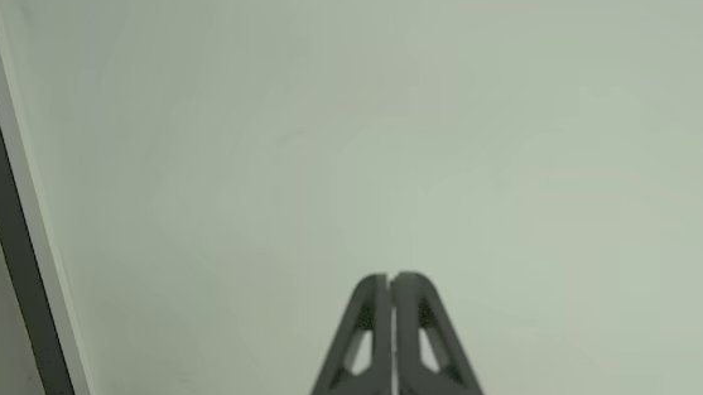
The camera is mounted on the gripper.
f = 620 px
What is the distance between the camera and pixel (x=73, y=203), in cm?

75.1cm or so.

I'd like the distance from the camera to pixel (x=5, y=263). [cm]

Around 78.9cm.

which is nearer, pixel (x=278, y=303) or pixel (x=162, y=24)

The closer one is pixel (x=162, y=24).

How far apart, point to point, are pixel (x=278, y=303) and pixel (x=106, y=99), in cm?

Somewhere around 31.4cm.

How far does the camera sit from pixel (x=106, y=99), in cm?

Its depth is about 69.6cm.

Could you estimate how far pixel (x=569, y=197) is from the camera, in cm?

Pixel (x=569, y=197) sits about 69.8cm away.

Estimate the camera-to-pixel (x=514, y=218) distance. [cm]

That's 71.4cm.

